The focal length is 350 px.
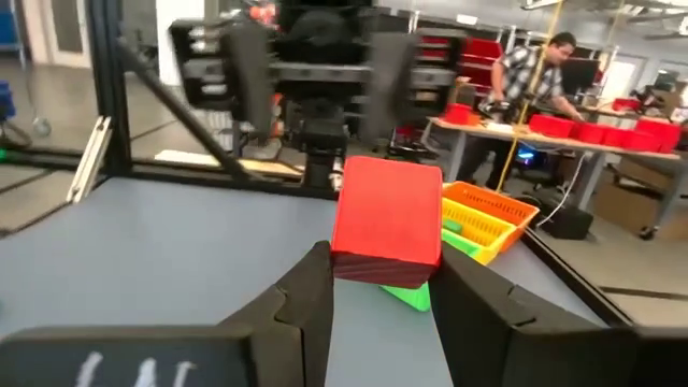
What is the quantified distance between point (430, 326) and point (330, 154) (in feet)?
1.16

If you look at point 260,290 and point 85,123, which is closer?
point 260,290

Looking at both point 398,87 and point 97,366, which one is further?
point 398,87

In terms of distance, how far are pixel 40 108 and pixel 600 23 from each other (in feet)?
19.58

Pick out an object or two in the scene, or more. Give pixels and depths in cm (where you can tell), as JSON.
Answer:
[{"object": "person", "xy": [547, 68]}, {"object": "red cube", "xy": [388, 219], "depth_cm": 9.7}]

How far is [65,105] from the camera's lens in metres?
3.25

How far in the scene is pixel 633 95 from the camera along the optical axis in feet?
10.12

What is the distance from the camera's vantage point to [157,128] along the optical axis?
3.43 metres

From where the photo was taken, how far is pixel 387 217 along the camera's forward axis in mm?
97

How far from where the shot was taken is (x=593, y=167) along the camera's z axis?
8.668 feet

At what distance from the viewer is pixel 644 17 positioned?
3865 mm

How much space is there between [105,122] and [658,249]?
3507mm

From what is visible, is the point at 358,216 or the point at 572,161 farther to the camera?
the point at 572,161

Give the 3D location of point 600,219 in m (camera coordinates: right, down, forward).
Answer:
(2.289, 0.210, 3.108)

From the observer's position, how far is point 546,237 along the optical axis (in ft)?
8.51

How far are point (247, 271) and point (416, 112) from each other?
272 mm

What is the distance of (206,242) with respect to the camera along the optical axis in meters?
0.44

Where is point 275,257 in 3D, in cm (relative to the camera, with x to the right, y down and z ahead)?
(-8.8, 7.6, 43.2)
